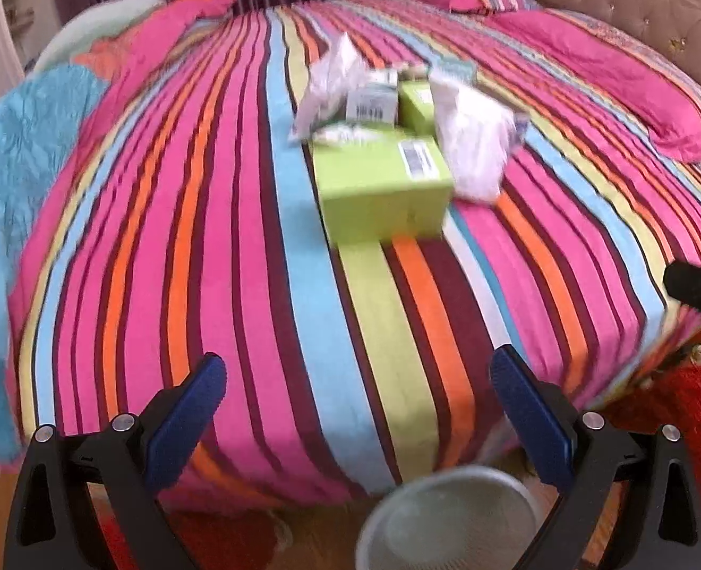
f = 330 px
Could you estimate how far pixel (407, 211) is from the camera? 21.0 centimeters
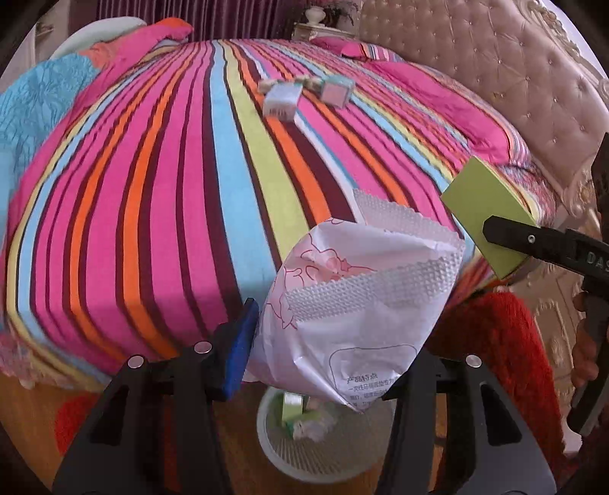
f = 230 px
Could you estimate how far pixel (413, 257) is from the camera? 7.6 centimeters
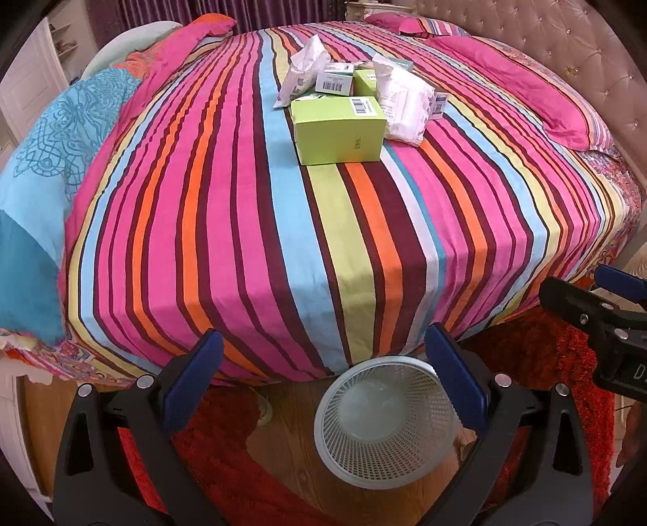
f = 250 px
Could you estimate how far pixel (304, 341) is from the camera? 25.7 centimeters
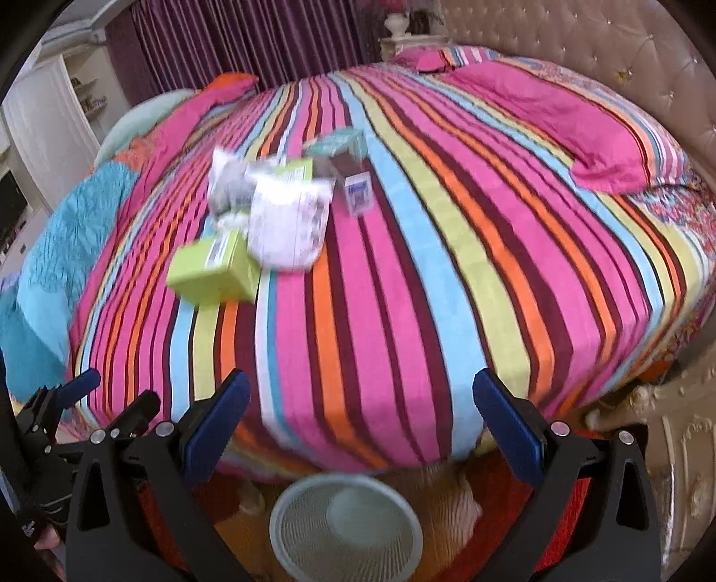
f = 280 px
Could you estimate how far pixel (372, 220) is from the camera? 29.2 centimeters
